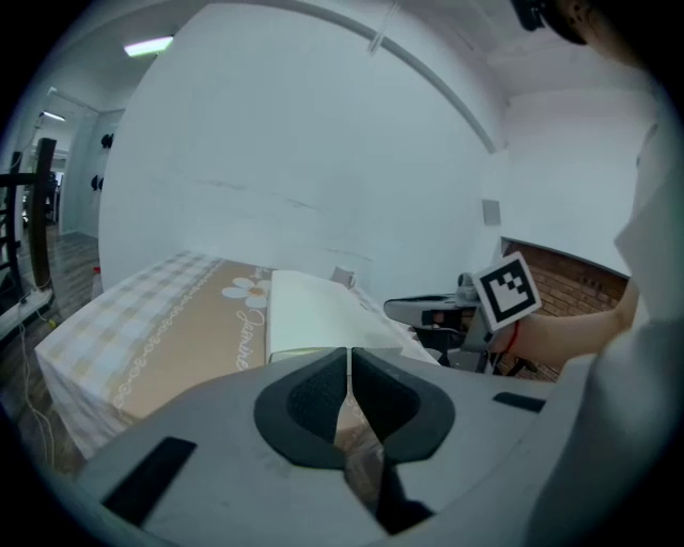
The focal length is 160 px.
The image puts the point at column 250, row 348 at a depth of 236 mm.
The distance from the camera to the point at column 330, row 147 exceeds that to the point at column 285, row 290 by 210 mm.
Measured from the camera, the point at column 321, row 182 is 603 mm away.
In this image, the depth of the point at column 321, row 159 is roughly 572 mm.
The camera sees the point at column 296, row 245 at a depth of 651 mm.
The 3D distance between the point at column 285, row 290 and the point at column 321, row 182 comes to 478 mm.
